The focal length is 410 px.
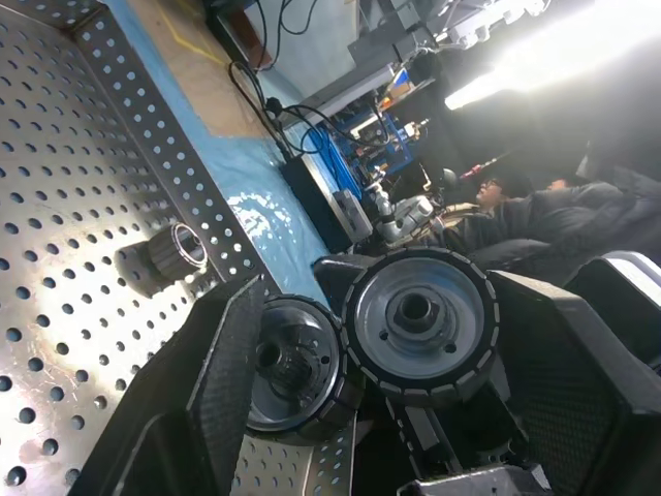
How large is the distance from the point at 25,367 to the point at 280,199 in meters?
0.520

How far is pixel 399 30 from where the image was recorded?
903mm

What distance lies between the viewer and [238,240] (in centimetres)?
33.8

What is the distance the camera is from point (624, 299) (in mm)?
146

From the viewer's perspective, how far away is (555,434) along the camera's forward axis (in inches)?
2.88

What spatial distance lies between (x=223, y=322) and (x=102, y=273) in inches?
6.91

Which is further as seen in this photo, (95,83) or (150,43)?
(150,43)

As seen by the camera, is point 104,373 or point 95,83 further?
point 95,83

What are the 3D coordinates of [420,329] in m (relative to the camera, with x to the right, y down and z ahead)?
(0.021, 0.019, 0.094)

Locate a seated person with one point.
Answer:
(515, 207)

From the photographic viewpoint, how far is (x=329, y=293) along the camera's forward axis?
147mm

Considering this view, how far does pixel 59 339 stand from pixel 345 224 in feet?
2.177

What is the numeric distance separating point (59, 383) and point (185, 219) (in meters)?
0.185

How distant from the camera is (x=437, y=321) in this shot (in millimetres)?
94

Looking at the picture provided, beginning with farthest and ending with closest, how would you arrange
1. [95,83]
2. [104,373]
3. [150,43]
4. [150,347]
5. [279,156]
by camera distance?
[279,156] → [150,43] → [95,83] → [150,347] → [104,373]

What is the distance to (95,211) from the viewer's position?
236mm

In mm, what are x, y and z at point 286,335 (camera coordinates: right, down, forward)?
(-12, 23, 108)

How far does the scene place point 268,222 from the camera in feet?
1.752
